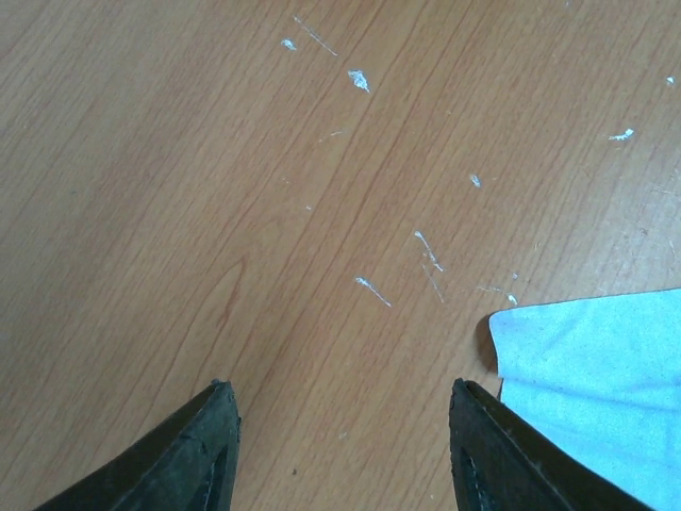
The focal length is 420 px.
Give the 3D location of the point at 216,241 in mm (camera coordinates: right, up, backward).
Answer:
(-54, 7, -187)

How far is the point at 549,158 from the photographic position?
184 mm

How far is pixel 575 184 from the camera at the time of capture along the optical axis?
182mm

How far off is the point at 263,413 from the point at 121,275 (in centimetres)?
8.9

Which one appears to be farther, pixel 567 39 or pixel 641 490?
pixel 567 39

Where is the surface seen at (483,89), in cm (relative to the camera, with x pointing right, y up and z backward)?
(6.7, 7.6, -18.9)

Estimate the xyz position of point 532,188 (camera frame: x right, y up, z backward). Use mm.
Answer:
(86, 30, -182)

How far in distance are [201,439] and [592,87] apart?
0.210 meters

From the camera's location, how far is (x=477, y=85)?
0.189 meters

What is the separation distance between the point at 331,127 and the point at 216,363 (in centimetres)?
11.7

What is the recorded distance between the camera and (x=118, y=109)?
0.197m

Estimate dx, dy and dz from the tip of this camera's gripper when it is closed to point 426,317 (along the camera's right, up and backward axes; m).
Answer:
(0.037, 0.009, -0.083)

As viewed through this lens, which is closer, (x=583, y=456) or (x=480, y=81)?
(x=583, y=456)

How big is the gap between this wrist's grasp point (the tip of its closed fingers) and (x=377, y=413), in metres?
0.087

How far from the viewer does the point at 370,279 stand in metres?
0.181

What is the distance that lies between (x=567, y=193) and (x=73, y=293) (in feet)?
0.740

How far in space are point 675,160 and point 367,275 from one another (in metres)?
0.144

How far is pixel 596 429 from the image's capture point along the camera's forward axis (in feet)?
0.550

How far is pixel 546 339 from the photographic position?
0.170 metres

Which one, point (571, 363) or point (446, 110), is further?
point (446, 110)

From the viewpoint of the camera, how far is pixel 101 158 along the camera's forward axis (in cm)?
19.5

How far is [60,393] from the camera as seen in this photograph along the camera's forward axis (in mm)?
183

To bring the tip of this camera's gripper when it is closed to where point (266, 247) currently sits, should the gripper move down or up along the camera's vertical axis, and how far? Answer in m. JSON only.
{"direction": "up", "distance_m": 0.039}

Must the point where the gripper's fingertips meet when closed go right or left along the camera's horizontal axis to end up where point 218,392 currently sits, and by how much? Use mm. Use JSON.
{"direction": "left", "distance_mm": 26}

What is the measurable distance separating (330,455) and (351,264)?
0.081 metres
